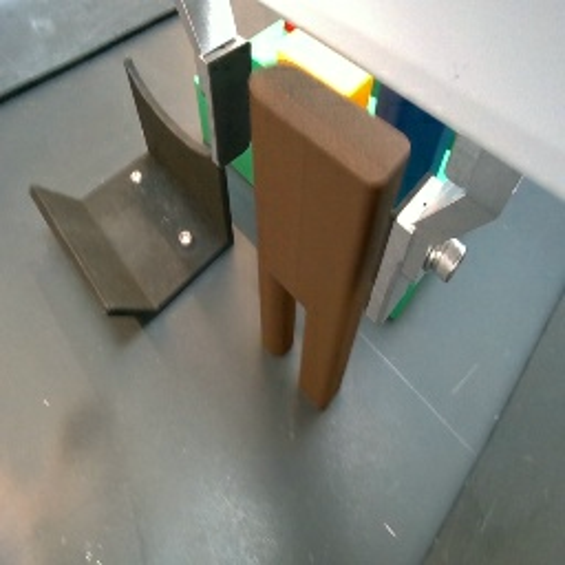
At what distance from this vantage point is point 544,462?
0.186 meters

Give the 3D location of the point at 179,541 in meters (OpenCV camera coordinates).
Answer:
(-0.055, 0.111, 0.197)

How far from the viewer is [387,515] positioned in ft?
0.668

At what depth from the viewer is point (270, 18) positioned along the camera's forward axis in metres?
0.460

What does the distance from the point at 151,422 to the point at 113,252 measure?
0.112 meters

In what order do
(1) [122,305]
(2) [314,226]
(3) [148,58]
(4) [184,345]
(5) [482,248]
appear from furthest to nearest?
(3) [148,58], (5) [482,248], (4) [184,345], (1) [122,305], (2) [314,226]

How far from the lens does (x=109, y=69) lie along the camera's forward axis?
40.7cm

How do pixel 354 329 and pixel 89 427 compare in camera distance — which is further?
pixel 89 427

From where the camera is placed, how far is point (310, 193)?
0.131 m

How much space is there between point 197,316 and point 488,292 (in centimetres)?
22.9

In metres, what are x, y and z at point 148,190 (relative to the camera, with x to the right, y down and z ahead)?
(-0.114, -0.063, 0.309)

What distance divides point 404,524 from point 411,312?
11.3cm

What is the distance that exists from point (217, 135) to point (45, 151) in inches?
11.18

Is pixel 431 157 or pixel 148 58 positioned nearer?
pixel 431 157

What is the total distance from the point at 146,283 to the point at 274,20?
0.341 m

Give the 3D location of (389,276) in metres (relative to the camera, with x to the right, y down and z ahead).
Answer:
(0.039, -0.002, 0.118)

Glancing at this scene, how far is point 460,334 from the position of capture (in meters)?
0.256

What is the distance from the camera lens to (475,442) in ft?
0.727

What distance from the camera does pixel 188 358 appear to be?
246 mm

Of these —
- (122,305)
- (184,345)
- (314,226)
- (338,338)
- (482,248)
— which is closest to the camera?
(314,226)

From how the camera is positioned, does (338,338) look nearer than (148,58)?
Yes

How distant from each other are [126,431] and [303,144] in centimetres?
18.4

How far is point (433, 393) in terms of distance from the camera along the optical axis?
0.774 ft
